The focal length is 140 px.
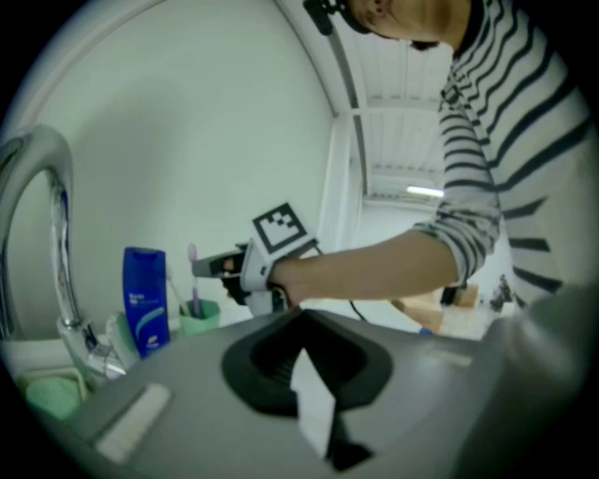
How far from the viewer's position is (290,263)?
177 millimetres

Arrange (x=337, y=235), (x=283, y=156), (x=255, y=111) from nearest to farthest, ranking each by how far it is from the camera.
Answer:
1. (x=255, y=111)
2. (x=283, y=156)
3. (x=337, y=235)

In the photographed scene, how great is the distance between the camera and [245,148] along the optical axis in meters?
0.456

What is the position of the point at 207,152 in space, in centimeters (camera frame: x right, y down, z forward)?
(-27.8, -25.8, 33.4)

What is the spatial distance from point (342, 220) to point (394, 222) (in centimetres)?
322.4

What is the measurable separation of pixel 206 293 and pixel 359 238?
4.082 metres

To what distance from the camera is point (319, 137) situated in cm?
105.4

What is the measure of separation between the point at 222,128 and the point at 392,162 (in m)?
3.024

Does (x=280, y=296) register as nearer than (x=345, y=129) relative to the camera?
Yes

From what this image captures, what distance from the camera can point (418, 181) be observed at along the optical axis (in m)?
2.311

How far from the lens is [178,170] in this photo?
0.900 feet

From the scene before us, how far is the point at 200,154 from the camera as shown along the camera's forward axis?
1.044ft

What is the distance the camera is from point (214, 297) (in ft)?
1.362

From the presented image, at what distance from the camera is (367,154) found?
2058 mm

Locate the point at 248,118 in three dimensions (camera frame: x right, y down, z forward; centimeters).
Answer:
(-20.5, -46.9, 43.0)

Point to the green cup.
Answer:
(198, 321)

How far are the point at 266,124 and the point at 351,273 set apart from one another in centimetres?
69.5

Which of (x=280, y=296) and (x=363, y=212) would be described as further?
(x=363, y=212)
